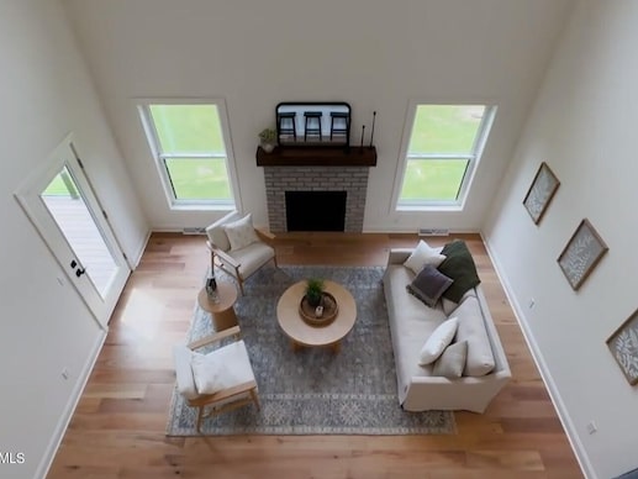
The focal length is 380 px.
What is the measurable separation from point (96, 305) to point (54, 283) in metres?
0.78

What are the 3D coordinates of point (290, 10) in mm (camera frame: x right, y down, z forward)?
(-281, -2243, 3746)

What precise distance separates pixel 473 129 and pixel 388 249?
194 centimetres

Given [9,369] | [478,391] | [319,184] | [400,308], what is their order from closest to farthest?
1. [9,369]
2. [478,391]
3. [400,308]
4. [319,184]

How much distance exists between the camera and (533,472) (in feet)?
11.7

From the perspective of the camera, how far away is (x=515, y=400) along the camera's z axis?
4041mm

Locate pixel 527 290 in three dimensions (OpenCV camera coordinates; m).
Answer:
(2.46, 0.61, 4.63)

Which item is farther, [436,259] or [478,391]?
[436,259]

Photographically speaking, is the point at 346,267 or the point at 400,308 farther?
the point at 346,267

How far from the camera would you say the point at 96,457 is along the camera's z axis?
352 centimetres

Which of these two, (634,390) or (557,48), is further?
(557,48)

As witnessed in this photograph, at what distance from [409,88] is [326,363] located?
319cm

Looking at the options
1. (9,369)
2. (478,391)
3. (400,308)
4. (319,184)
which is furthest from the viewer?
(319,184)

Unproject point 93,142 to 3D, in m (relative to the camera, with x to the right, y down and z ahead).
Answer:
(-2.53, -1.08, 4.18)

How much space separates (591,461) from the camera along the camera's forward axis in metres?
3.51

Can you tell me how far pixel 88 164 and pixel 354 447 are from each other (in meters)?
4.02

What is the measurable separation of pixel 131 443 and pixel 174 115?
3688mm

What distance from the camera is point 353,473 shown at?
351cm

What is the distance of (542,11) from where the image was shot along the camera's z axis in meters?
3.82

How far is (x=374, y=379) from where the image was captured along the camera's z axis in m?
4.10

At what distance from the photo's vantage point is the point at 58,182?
382cm

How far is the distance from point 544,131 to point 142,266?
5.27m

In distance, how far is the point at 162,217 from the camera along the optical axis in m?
5.65
